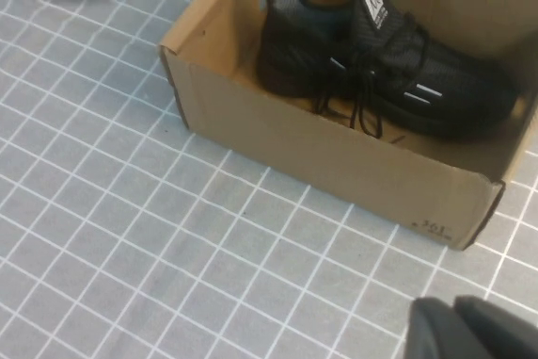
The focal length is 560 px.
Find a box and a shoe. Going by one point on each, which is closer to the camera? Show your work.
Box: pixel (438, 187), depth ≈ 46.0 cm
Shoe: pixel (359, 51), depth ≈ 55.5 cm
Compare the depths: 46.0 < 55.5
Answer: box
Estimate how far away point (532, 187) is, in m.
0.553
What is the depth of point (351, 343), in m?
0.510
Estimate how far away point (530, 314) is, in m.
0.501
